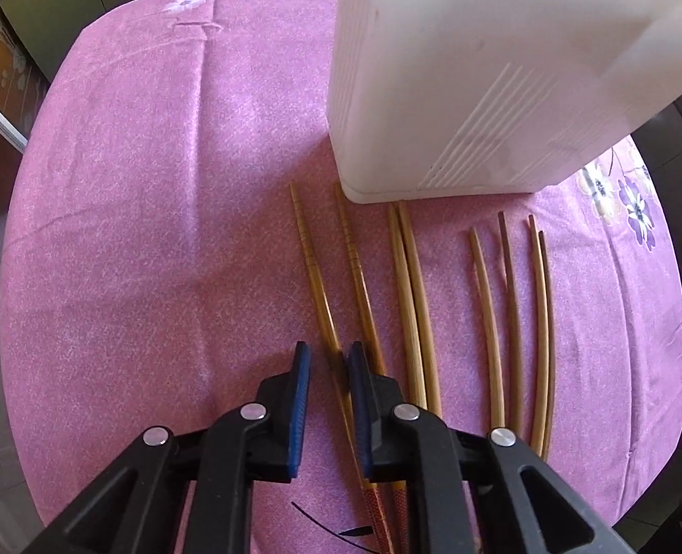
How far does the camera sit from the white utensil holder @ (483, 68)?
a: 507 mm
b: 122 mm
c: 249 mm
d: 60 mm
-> d: 60 mm
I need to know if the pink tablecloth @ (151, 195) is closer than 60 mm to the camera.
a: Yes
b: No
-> b: No
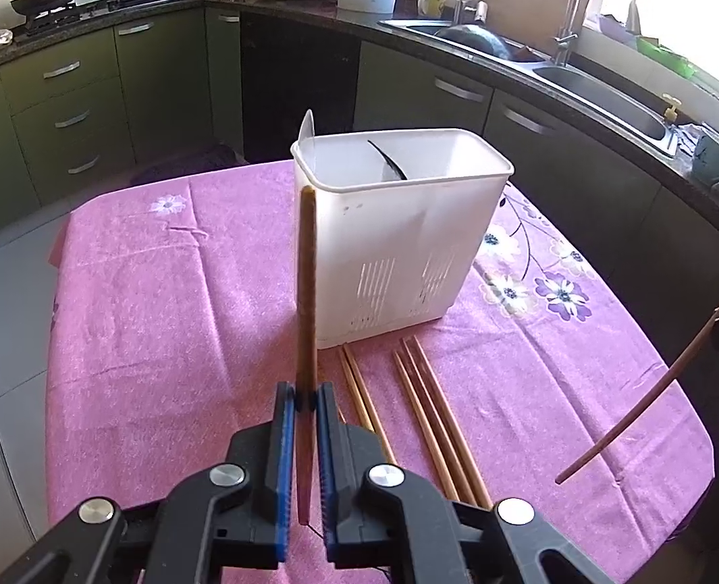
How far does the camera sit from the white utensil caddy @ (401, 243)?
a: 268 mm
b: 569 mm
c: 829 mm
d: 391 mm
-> a: 268 mm
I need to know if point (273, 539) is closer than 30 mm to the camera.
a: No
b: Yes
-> a: No
